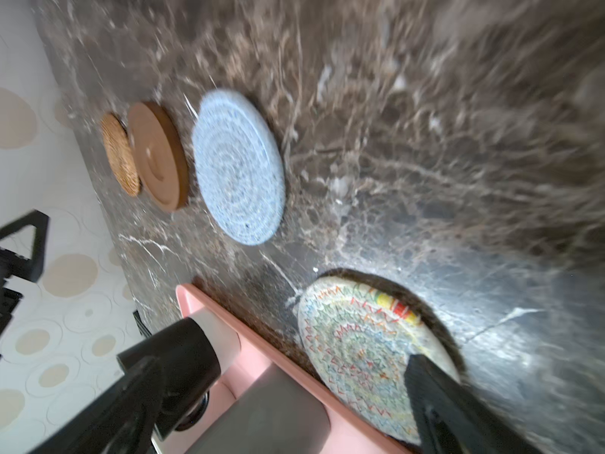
From the camera's viewpoint, the closer of the point at column 430, row 74 and the point at column 236, row 425 is the point at column 430, row 74.
Looking through the camera, the point at column 387, row 216 is about 13.1 cm away.
Between the point at column 38, row 111 and the point at column 453, row 282, the greater distance from the camera belongs to the point at column 38, row 111.
Measured from the camera, the point at column 233, row 437 sits behind the point at column 418, row 87 by 8.1 cm.
